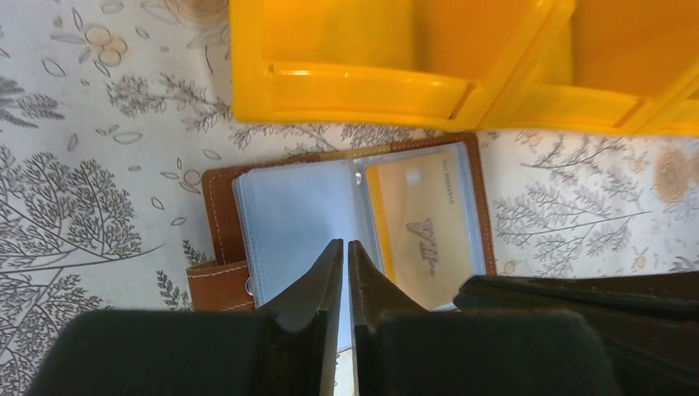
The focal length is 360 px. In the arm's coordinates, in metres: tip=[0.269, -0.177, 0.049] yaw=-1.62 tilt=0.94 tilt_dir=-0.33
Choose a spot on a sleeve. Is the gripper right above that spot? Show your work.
Sleeve: pixel (288, 219)
Where the gripper would land: (319, 238)
Error right in the image ≈ -0.020 m
Error up in the image ≈ 0.011 m
Image right, in the arm's axes = (cos(yaw), sin(yaw)) = (cos(-1.62), sin(-1.62)) = (-0.049, -0.999)
Image up, in the arm's axes = (-sin(yaw), cos(yaw)) = (0.999, -0.049)
Move = error right × image right + error up × image up = -0.020 × (-0.049, -0.999) + 0.011 × (0.999, -0.049) = (0.012, 0.019) m
Goal = tip + move = (0.269, -0.177) + (0.012, 0.019) = (0.281, -0.158) m
Distance to move = √(0.012² + 0.019²) = 0.022 m
Lined up (within 0.02 m)? 0.022 ≥ 0.02, so no
